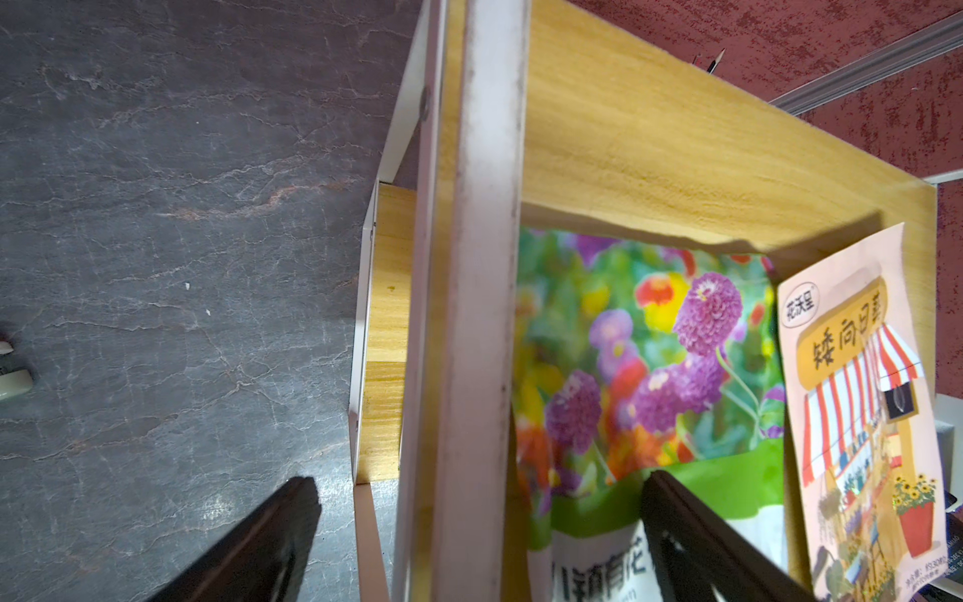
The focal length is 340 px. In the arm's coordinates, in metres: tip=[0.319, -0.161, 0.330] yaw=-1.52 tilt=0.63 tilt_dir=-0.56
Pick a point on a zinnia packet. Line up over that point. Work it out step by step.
Zinnia packet: pixel (647, 385)
Spot straight below the gripper: (478, 490)
Offset right in the picture ≈ 0.041 m
Offset up in the picture ≈ 0.029 m
Picture right, in the arm's axes = (cos(yaw), sin(yaw)) = (cos(-1.52), sin(-1.52)) = (0.051, -0.999)
Picture up, in the arm's axes = (-sin(yaw), cos(yaw)) = (0.999, 0.051)
Move = offset right × picture right + offset up × picture up = 0.041 × (0.051, -0.999) + 0.029 × (0.999, 0.051) = (0.031, -0.039) m
New position = tip + move = (0.319, -0.161) + (0.031, -0.039) = (0.350, -0.200) m
Length of the move = √(0.031² + (-0.039)²) = 0.050 m
Lined up before moving (within 0.02 m)? 0.050 ≥ 0.02, so no
